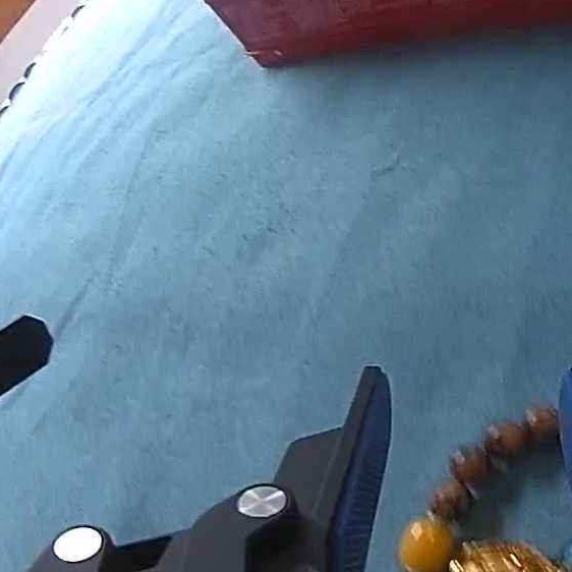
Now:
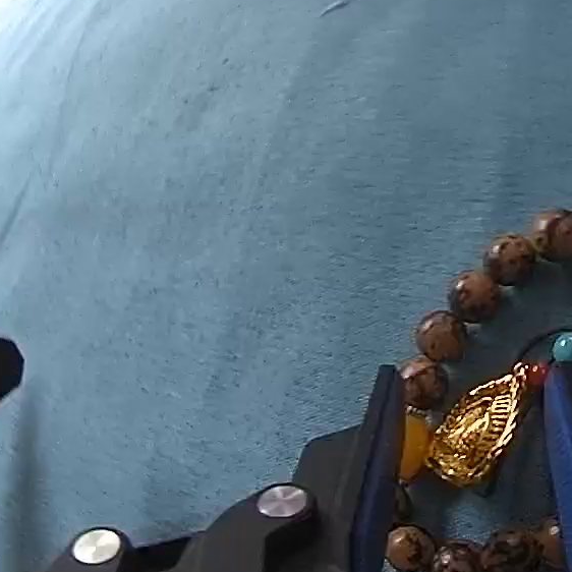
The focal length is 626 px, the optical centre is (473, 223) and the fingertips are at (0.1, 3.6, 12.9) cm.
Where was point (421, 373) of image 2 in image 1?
[450, 493]
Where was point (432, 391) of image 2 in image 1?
[454, 508]
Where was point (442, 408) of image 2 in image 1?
[467, 527]
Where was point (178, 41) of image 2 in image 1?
[236, 177]
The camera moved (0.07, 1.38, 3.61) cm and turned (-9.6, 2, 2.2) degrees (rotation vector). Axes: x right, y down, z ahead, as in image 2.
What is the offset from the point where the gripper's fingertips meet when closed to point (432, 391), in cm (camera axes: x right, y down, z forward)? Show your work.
Match in image 1: (454, 508)
Lens distortion: too large to triangulate
Depth by eye ≈ 12.8 cm
Right of the camera = (x − centre x) × depth / focal length = (432 − 473) × 12.8 / 626 = -0.8 cm
Down from the camera = (y − centre y) × depth / focal length = (391 − 223) × 12.8 / 626 = 3.4 cm
Offset = (right, down, depth) − fingertips = (-0.8, 3.4, 12.8) − (0.1, 3.6, 12.9) = (-0.9, -0.2, -0.1) cm
Between the fingers? yes
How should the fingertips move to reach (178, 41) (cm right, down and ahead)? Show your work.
Match in image 1: (236, 177)
Lens distortion: too large to triangulate
Depth by eye ≈ 24.1 cm
Right of the camera ≈ -12.8 cm
Down from the camera ≈ -7.9 cm
Offset = (right, down, depth) − fingertips = (-12.8, -7.9, 24.1) − (0.1, 3.6, 12.9) = (-12.9, -11.5, 11.2) cm
Between the fingers? no
